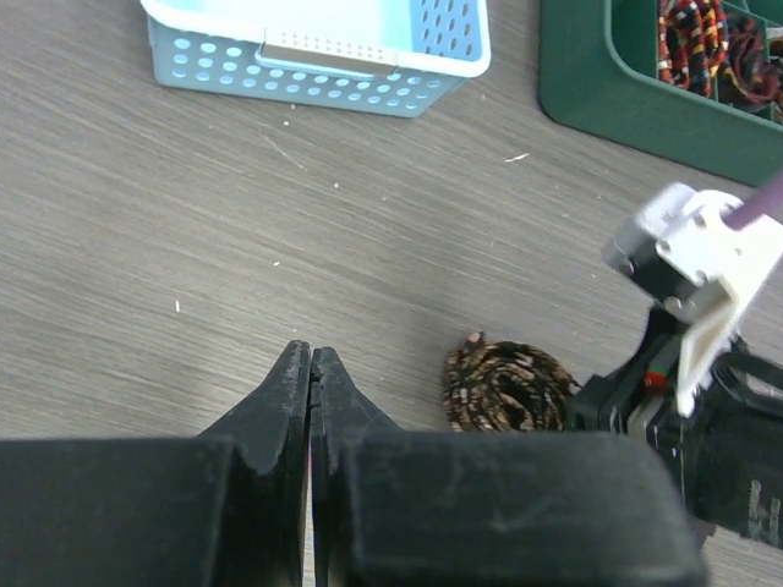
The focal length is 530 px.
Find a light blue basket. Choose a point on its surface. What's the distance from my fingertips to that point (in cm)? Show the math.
Where the fingertips would meet: pixel (307, 360), depth ~ 14.9 cm
Light blue basket: pixel (368, 55), depth ~ 29.6 cm
Forward = object depth - fingertip depth = 29.6 - 14.9 = 14.7 cm
Right of the fingertips ~ 3.2 cm
Down from the fingertips ~ -15.4 cm
Distance = sqrt(forward**2 + right**2 + down**2) = sqrt(14.7**2 + 3.2**2 + (-15.4)**2) = 21.5 cm
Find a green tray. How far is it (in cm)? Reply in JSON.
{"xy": [607, 98], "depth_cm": 38.8}
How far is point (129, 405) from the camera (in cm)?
30.8
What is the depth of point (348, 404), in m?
0.100
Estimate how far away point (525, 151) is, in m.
0.425
